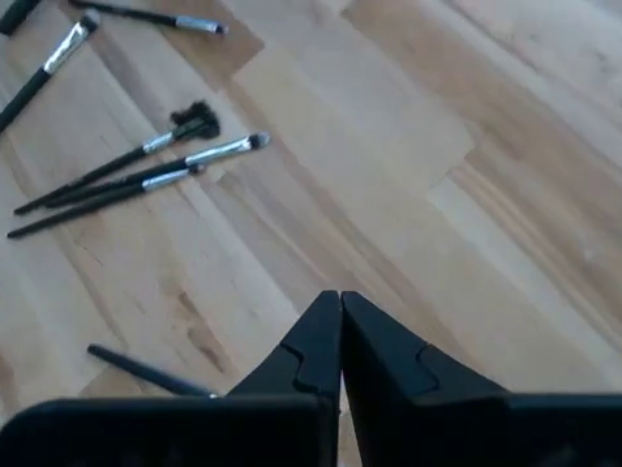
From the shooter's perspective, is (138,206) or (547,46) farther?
(138,206)

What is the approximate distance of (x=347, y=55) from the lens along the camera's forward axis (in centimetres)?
25.0

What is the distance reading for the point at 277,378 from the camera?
0.062 metres

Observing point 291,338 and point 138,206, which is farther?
point 138,206

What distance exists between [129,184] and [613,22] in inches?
11.15

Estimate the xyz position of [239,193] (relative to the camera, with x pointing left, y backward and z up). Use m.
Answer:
(0.042, -0.246, 0.023)

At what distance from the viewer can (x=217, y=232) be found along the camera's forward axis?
0.244 metres

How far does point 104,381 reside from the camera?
0.239m

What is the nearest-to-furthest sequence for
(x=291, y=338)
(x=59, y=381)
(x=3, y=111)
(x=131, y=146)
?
(x=291, y=338), (x=59, y=381), (x=131, y=146), (x=3, y=111)

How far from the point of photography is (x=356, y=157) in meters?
0.235

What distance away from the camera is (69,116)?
290 millimetres

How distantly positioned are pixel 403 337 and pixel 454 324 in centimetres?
13.8

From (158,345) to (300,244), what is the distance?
99mm

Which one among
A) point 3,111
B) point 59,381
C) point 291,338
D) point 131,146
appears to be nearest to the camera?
point 291,338

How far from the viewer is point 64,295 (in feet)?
0.847

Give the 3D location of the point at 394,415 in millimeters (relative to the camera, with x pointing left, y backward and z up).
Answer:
(-13, -65, -28)

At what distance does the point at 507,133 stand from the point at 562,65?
0.151 feet

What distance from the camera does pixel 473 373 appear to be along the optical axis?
0.066m

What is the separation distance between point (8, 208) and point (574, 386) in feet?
1.145

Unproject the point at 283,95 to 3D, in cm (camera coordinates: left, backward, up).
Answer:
(1.7, -25.4, 8.3)

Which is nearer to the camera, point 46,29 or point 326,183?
point 326,183

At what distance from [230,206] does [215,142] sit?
4.3cm

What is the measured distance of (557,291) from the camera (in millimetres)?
197
